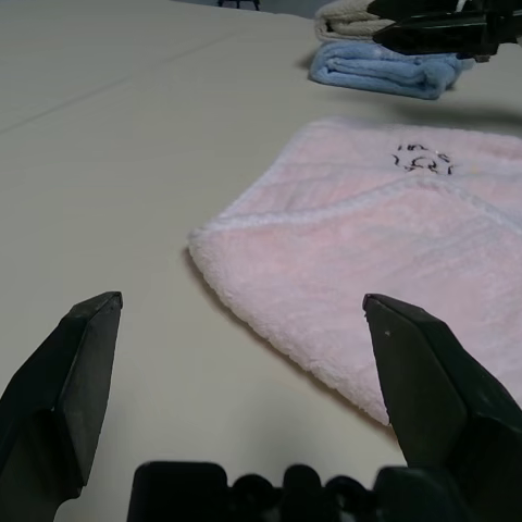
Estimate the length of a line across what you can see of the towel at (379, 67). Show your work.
True size ~ 15.1 cm
Edges: (315, 58), (456, 79)
Apparent size = sqrt((456 - 315)**2 + (79 - 58)**2) = 143 px
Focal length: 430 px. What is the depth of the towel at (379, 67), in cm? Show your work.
Depth = focal length * true size / apparent size = 430 * 15.1 / 143 = 45.4 cm
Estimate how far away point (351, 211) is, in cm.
28.3
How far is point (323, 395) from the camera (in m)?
0.188
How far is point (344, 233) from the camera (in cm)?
26.7
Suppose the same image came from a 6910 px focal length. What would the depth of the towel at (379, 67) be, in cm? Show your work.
Depth = focal length * true size / apparent size = 6910 * 15.1 / 143 = 729.7 cm
